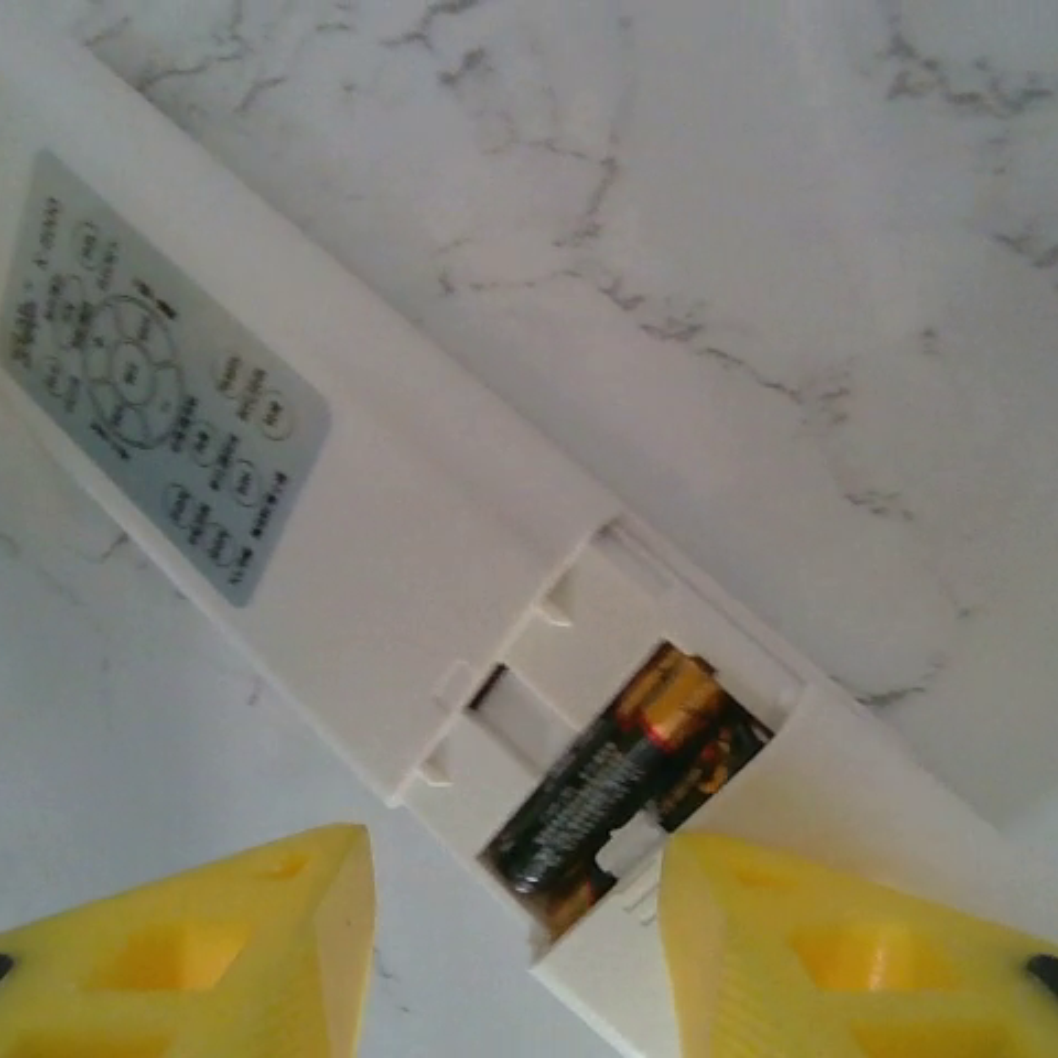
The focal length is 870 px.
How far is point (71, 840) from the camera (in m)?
0.196
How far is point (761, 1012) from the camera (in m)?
0.060
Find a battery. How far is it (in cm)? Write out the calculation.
Pixel: (616, 770)
Edges: (575, 744), (641, 805)
Apparent size = √((641 − 575)² + (805 − 744)²) = 90 px
Actual size ≈ 1.0 cm
Distance = focal length × actual size / apparent size = 870 × 1.0 / 90 = 9.7 cm
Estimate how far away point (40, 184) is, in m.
0.118
